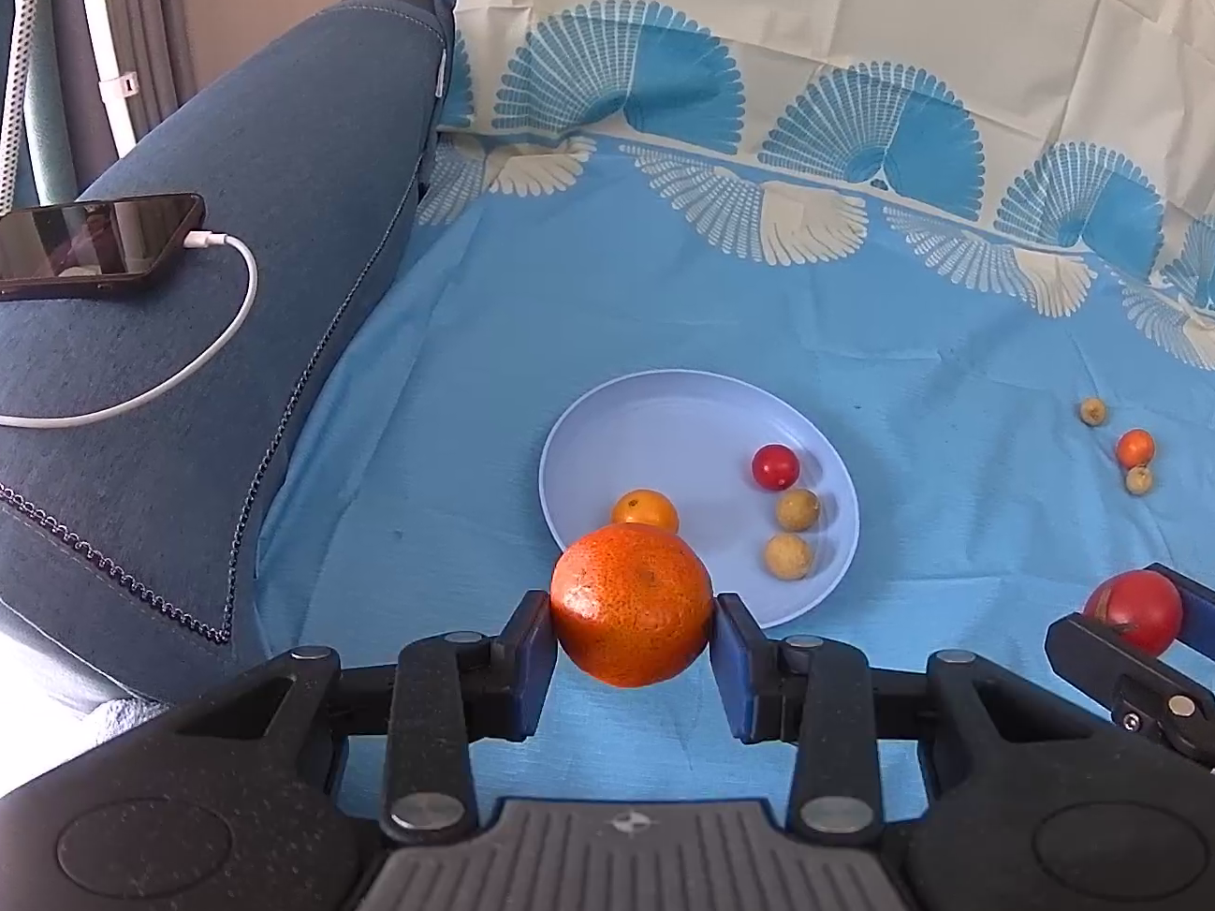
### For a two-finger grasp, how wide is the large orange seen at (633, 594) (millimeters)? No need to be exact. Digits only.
31

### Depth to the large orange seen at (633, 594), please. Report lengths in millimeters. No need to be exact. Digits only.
130

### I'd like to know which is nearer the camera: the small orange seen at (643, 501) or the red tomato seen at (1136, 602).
red tomato

